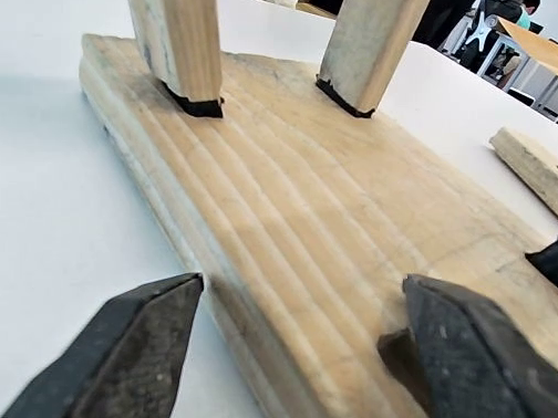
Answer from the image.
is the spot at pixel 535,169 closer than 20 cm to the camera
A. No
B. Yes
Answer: A
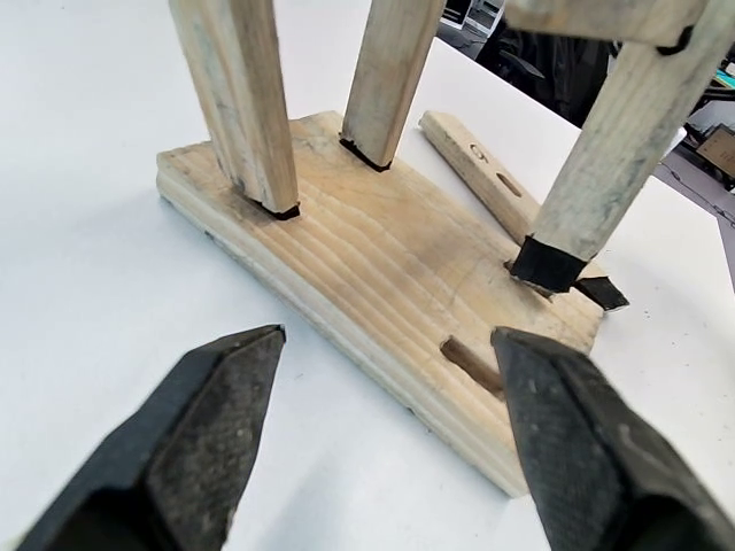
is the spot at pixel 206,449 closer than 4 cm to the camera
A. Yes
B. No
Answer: B
